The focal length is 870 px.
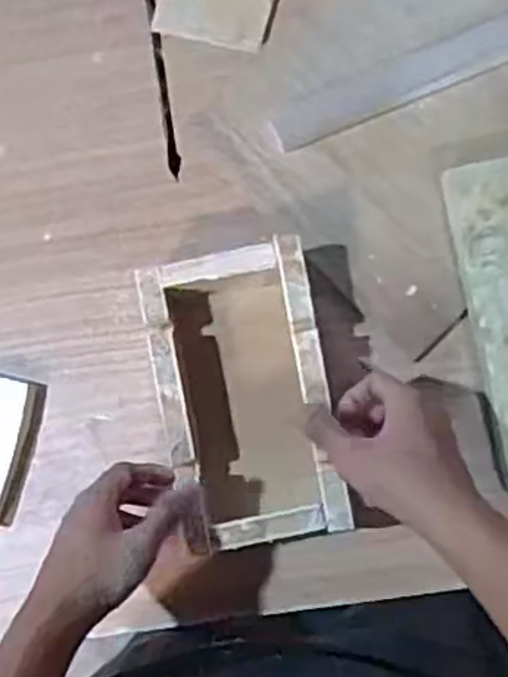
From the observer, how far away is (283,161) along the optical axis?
66.7cm

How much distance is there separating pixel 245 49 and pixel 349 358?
9.77 inches

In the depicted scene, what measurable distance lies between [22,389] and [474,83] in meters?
0.40

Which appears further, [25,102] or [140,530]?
[25,102]

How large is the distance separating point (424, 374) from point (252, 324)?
13.3cm

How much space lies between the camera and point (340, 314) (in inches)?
25.71

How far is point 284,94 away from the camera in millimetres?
679

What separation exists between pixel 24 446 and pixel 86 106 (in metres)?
0.27

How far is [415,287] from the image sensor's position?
64.3 cm

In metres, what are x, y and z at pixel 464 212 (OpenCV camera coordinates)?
(0.148, -0.087, 0.633)

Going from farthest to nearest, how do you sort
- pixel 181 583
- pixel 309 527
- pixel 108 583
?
pixel 181 583
pixel 309 527
pixel 108 583

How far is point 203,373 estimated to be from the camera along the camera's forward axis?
0.65m

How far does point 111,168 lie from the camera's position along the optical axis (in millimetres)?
687

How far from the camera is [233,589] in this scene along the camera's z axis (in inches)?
24.85

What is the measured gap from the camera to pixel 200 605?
0.63 meters

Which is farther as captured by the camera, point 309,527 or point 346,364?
point 346,364

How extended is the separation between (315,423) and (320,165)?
207mm

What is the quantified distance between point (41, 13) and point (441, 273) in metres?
0.37

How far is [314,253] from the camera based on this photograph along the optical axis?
2.115 ft

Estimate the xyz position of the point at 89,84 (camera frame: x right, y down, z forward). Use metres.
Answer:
(-0.127, -0.193, 0.694)

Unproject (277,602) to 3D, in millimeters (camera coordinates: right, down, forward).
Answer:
(18, 199, 637)

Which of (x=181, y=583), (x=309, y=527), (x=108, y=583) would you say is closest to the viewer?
(x=108, y=583)
